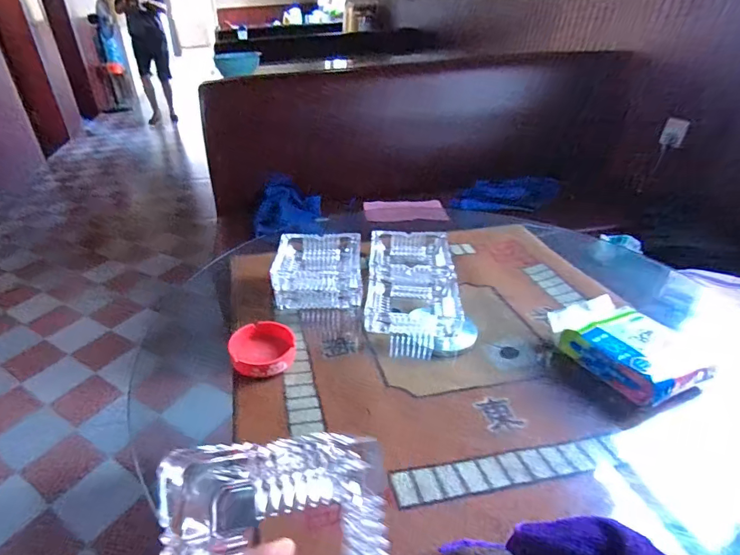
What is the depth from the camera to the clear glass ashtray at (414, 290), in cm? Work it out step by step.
Edges: (413, 232), (413, 334)
Real size across the line of sight: about 18.8 cm
Size in the image = 334 - 232 = 102 px
Focal length: about 420 px
Distance = focal length * real size / size in the image = 420 * 18.8 / 102 = 77.4 cm
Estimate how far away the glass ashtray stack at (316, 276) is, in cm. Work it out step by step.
Edges: (269, 272), (361, 272)
Real size across the line of sight: about 16.9 cm
Size in the image = 361 - 269 = 92 px
Distance = focal length * real size / size in the image = 420 * 16.9 / 92 = 77.2 cm
